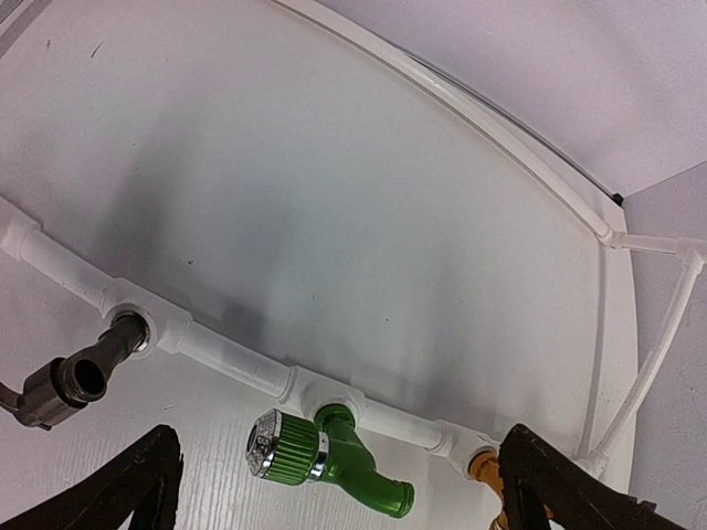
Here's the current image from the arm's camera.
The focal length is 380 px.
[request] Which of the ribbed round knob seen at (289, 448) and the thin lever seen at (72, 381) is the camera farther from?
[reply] ribbed round knob
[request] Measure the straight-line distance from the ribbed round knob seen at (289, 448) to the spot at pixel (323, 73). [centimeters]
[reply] 39.4
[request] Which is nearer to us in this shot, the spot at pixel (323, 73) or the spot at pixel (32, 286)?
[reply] spot at pixel (32, 286)
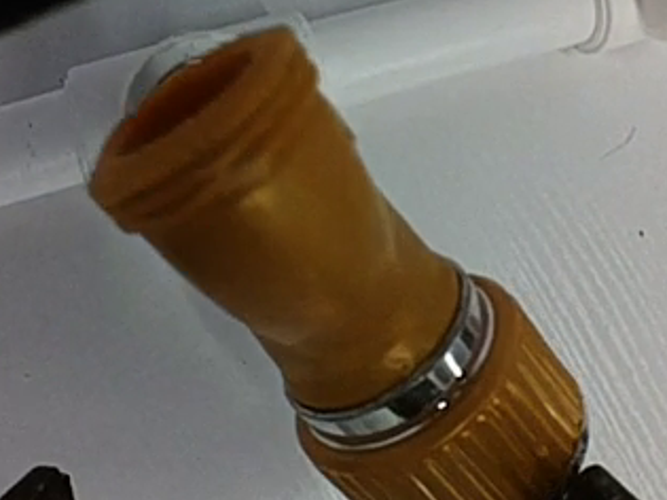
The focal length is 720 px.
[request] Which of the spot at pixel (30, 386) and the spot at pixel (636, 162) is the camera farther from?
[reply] spot at pixel (636, 162)
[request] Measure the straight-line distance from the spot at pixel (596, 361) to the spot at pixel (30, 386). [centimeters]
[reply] 16.8
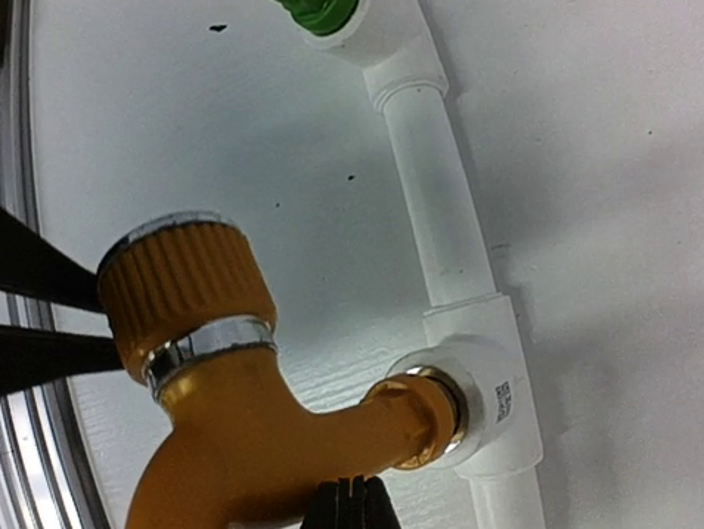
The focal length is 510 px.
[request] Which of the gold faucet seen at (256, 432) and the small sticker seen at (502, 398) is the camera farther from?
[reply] small sticker
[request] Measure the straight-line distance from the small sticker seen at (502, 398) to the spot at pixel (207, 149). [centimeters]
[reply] 18.6
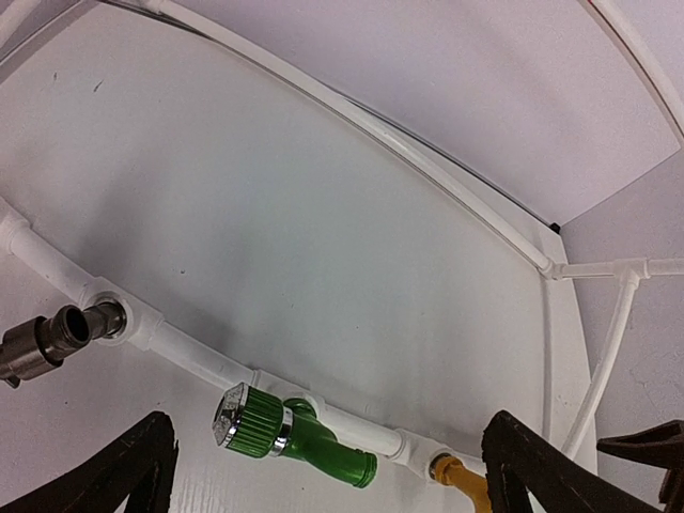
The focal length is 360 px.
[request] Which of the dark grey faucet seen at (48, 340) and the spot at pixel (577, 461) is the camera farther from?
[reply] spot at pixel (577, 461)
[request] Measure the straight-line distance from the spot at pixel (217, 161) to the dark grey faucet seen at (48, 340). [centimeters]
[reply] 28.9
